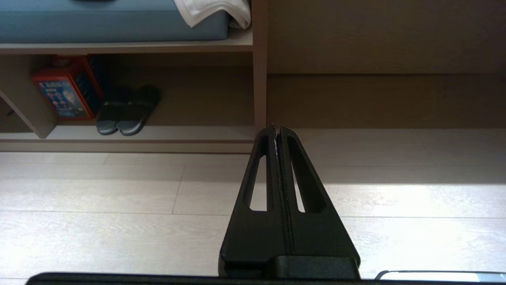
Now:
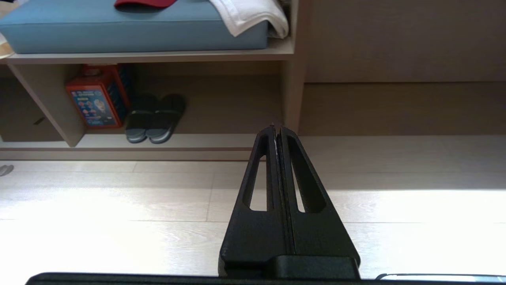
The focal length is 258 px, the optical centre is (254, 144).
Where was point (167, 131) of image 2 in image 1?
[138, 123]
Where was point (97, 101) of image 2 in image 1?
[66, 92]
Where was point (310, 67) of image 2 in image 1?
[289, 58]
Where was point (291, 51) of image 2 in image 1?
[251, 42]
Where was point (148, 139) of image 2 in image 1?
[118, 131]
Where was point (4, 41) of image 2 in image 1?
out of view
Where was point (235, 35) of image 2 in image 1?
[191, 25]
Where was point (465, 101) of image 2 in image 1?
[445, 94]
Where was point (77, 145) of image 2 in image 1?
[48, 137]
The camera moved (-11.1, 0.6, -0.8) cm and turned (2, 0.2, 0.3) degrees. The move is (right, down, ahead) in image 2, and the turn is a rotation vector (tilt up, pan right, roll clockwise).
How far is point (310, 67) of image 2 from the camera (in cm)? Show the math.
Match in image 1: (289, 58)
Lens distortion: small
Corrected for the turn = (289, 58) rotated by (-2, -0.2, -0.3) degrees = (287, 68)
Parallax in x = 287 - 310 = -23 px
Pixels from centre = 287 - 254 = 33 px
Depth = (focal length · move right - pixels from centre · move ahead) / parallax = (258 · (-11.1) - 33 · (-0.8)) / (-23) = (-2863.8 - (-26.4)) / (-23) = -2837.4 / (-23) = 123.4 cm
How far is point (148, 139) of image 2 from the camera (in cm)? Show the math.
Match in image 1: (118, 131)
Lens distortion: small
Corrected for the turn = (118, 131) rotated by (-2, -0.2, -0.3) degrees = (117, 141)
Parallax in x = 117 - 148 = -31 px
Pixels from centre = 117 - 254 = -137 px
Depth = (focal length · move right - pixels from centre · move ahead) / parallax = (258 · (-11.1) - (-137) · (-0.8)) / (-31) = (-2863.8 - 109.6) / (-31) = -2973.4 / (-31) = 95.9 cm
